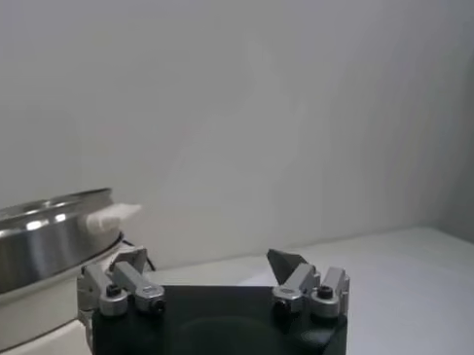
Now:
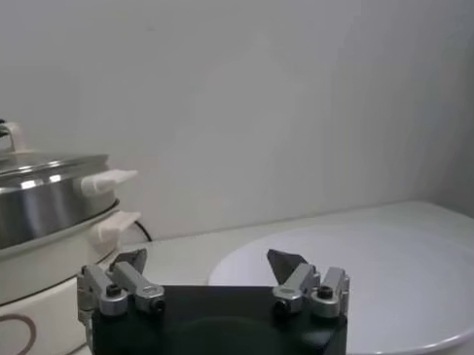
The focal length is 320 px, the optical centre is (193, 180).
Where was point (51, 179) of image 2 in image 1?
[56, 218]
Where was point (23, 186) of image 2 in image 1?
[29, 227]
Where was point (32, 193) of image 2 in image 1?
[37, 233]
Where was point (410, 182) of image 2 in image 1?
[414, 206]
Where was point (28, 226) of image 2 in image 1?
[33, 267]
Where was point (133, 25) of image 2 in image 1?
[136, 58]
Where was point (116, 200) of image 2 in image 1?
[120, 235]
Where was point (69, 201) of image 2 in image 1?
[74, 240]
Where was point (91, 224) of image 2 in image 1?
[97, 261]
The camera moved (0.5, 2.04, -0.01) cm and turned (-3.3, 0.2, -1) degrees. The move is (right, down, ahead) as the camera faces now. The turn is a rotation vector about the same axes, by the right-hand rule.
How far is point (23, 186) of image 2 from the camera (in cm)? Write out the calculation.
In image 1: (29, 227)
Lens distortion: small
With the camera's turn undone = (29, 227) rotated by (3.3, -0.2, 1) degrees = (28, 206)
Shift in y = 206 − 186 = 20 px
Pixels from centre = 206 − 180 = 26 px
Depth = (focal length × move down − pixels from centre × move ahead) ÷ shift = (320 × 2.04 − 26 × (-0.01)) ÷ 20 = (652.8 − (-0.26)) ÷ 20 = 653.06 ÷ 20 = 32.7 cm
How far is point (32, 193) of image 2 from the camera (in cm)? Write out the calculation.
In image 1: (37, 233)
Lens distortion: small
With the camera's turn undone = (37, 233) rotated by (3.3, -0.2, 1) degrees = (36, 212)
Shift in y = 212 − 193 = 19 px
Pixels from centre = 212 − 180 = 32 px
Depth = (focal length × move down − pixels from centre × move ahead) ÷ shift = (320 × 2.04 − 32 × (-0.01)) ÷ 19 = (652.8 − (-0.32)) ÷ 19 = 653.12 ÷ 19 = 34.4 cm
